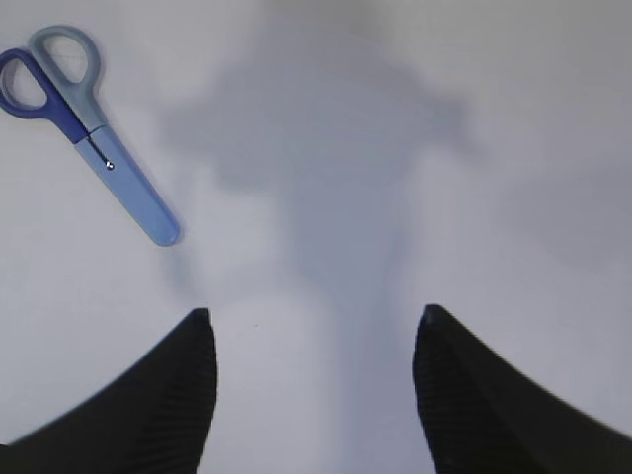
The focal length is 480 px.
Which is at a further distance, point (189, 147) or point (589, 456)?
point (189, 147)

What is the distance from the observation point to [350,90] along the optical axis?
0.859 feet

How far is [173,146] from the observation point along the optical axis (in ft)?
0.841

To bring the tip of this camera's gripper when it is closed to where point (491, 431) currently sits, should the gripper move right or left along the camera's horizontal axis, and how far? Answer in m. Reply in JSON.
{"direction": "right", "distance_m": 0.028}

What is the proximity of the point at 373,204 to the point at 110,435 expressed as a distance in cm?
21.4

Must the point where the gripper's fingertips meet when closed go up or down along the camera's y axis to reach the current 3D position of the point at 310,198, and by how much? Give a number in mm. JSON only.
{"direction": "up", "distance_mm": 36}

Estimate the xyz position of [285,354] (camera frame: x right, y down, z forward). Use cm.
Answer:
(-1.8, 7.7, 27.5)

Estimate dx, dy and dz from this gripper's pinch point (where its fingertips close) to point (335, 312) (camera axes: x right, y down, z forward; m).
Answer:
(0.011, 0.028, 0.153)

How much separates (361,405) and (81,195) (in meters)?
0.193

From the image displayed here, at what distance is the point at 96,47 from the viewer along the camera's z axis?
0.248 metres

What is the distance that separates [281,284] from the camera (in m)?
0.270

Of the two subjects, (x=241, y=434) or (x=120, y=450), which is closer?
(x=120, y=450)

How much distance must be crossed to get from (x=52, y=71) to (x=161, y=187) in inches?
3.00

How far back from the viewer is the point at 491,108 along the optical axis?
10.62 inches

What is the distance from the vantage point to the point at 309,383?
0.278 m

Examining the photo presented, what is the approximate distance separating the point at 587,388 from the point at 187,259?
24.8 cm

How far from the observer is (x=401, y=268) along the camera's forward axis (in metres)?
0.275

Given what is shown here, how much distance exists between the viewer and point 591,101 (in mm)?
275

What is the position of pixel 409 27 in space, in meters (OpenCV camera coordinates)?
(0.049, -0.103, 0.261)

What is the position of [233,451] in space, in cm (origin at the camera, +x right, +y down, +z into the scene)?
(-4.8, 13.3, 27.8)

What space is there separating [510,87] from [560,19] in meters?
0.046

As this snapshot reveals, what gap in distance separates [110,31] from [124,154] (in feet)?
0.204

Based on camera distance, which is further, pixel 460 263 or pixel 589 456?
pixel 460 263

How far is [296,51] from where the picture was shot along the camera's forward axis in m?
0.257

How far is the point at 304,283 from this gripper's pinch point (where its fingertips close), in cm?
15.0
